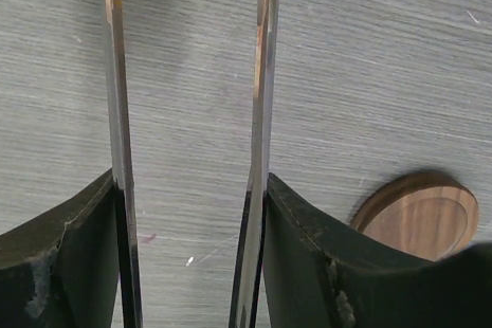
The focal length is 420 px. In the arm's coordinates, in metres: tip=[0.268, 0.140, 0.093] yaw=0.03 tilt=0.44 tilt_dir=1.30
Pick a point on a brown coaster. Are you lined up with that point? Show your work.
Brown coaster: pixel (422, 215)
Going straight down, the gripper lands at: (174, 97)
Error right in the picture ≈ 0.162 m
Error up in the picture ≈ -0.088 m
Picture right, in the arm's axes = (cos(yaw), sin(yaw)) = (cos(0.03), sin(0.03)) = (1.000, 0.030)
Picture up, in the arm's axes = (-sin(yaw), cos(yaw)) = (-0.030, 1.000)
Move = error right × picture right + error up × picture up = 0.162 × (1.000, 0.030) + (-0.088) × (-0.030, 1.000) = (0.165, -0.083) m
New position = tip + move = (0.268, 0.140) + (0.165, -0.083) = (0.433, 0.057) m
Length of the move = √(0.165² + (-0.083)²) = 0.185 m
Lined up (within 0.02 m)? 0.185 ≥ 0.02, so no
